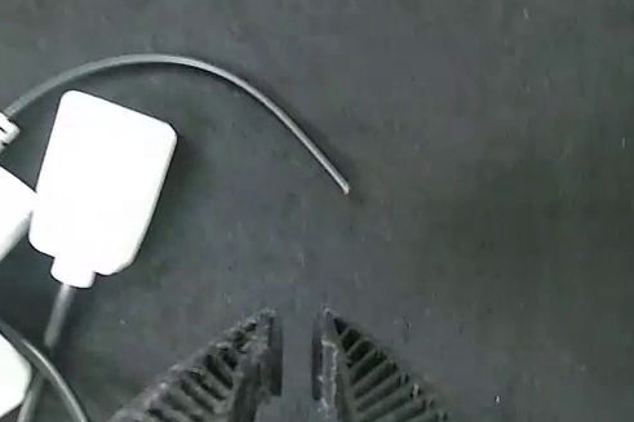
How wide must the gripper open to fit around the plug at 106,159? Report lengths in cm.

3.3

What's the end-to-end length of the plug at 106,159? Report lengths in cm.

5.6

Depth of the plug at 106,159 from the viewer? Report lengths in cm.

16.9

